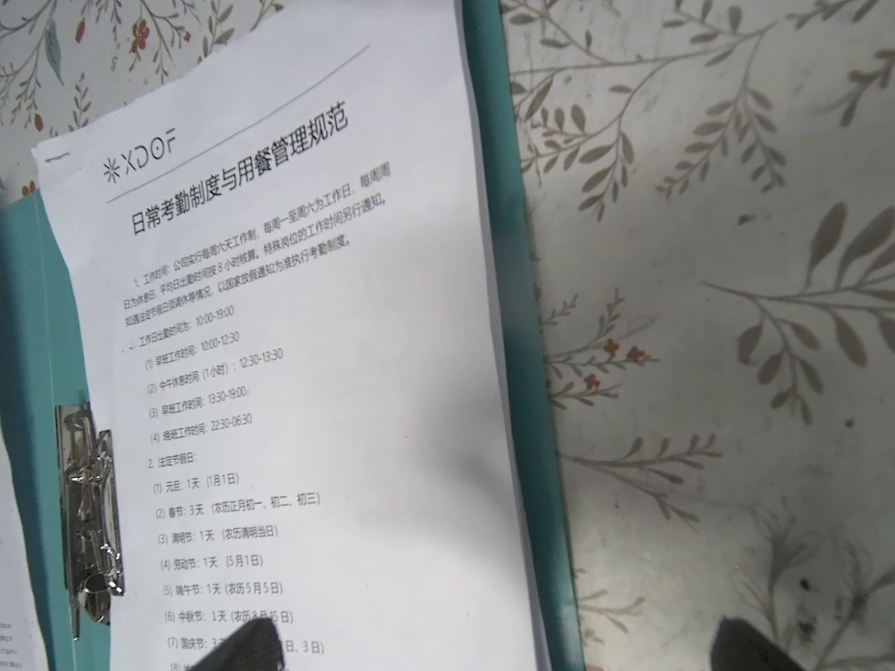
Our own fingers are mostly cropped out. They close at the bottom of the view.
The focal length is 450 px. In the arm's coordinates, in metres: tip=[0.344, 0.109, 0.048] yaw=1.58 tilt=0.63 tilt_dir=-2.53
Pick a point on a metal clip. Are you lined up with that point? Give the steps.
Metal clip: at (89, 488)
Spot straight below the gripper: (541, 581)
Error right in the image ≈ -0.216 m
Error up in the image ≈ 0.013 m
Image right, in the arm's axes = (cos(yaw), sin(yaw)) = (cos(1.58), sin(1.58)) = (-0.009, 1.000)
Image up, in the arm's axes = (-sin(yaw), cos(yaw)) = (-1.000, -0.009)
Move = error right * image right + error up * image up = -0.216 * (-0.009, 1.000) + 0.013 * (-1.000, -0.009) = (-0.011, -0.216) m
Goal = tip + move = (0.344, 0.109) + (-0.011, -0.216) = (0.333, -0.107) m
Length of the move = sqrt((-0.011)^2 + (-0.216)^2) = 0.216 m
Lined up (within 0.02 m)? 0.216 >= 0.02, so no
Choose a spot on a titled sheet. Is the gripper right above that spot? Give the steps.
Titled sheet: at (266, 206)
Spot straight below the gripper: (541, 581)
Error right in the image ≈ -0.099 m
Error up in the image ≈ 0.115 m
Image right, in the arm's axes = (cos(yaw), sin(yaw)) = (cos(1.58), sin(1.58)) = (-0.009, 1.000)
Image up, in the arm's axes = (-sin(yaw), cos(yaw)) = (-1.000, -0.009)
Move = error right * image right + error up * image up = -0.099 * (-0.009, 1.000) + 0.115 * (-1.000, -0.009) = (-0.114, -0.100) m
Goal = tip + move = (0.344, 0.109) + (-0.114, -0.100) = (0.230, 0.009) m
Length of the move = sqrt((-0.114)^2 + (-0.100)^2) = 0.152 m
Lined up (within 0.02 m)? 0.152 >= 0.02, so no
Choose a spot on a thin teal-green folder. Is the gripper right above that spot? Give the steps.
Thin teal-green folder: at (31, 313)
Spot straight below the gripper: (541, 581)
Error right in the image ≈ -0.268 m
Error up in the image ≈ 0.093 m
Image right, in the arm's axes = (cos(yaw), sin(yaw)) = (cos(1.58), sin(1.58)) = (-0.009, 1.000)
Image up, in the arm's axes = (-sin(yaw), cos(yaw)) = (-1.000, -0.009)
Move = error right * image right + error up * image up = -0.268 * (-0.009, 1.000) + 0.093 * (-1.000, -0.009) = (-0.091, -0.269) m
Goal = tip + move = (0.344, 0.109) + (-0.091, -0.269) = (0.253, -0.160) m
Length of the move = sqrt((-0.091)^2 + (-0.269)^2) = 0.284 m
Lined up (within 0.02 m)? 0.284 >= 0.02, so no
